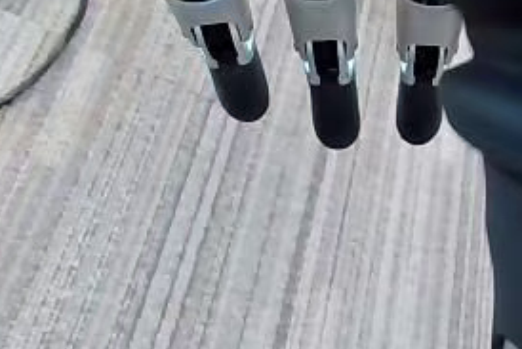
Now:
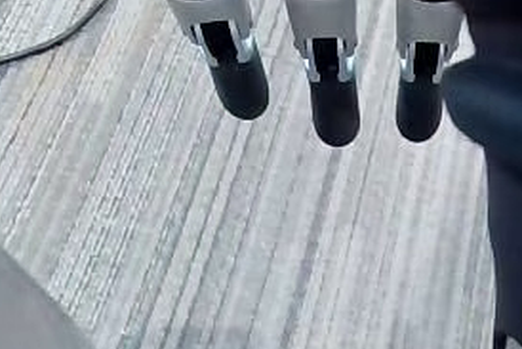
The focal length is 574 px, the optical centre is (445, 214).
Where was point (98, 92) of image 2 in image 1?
[52, 154]
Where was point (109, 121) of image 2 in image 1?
[64, 184]
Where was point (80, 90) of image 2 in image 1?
[33, 152]
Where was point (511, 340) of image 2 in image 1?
on the gripper
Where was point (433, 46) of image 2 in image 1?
on the gripper
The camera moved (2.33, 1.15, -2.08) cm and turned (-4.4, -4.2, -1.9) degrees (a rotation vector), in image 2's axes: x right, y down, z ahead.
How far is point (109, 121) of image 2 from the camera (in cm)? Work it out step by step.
In image 1: (64, 184)
Lens distortion: small
With the camera's turn undone = (64, 184) rotated by (4.4, 4.2, 1.9) degrees = (121, 130)
Disparity in x = 121 - 109 = 12 px
Pixels from centre = 121 - 445 = -324 px
Depth = (focal length * move right - pixels from centre * move ahead) / disparity = (574 * 2.33 - (-324) * (-2.08)) / 12 = (1337.42 - 673.92) / 12 = 663.5 / 12 = 55.3 cm
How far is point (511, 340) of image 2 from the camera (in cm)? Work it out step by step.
In image 1: it moves with the camera, so can't triangulate
Depth ≈ 7.1 cm
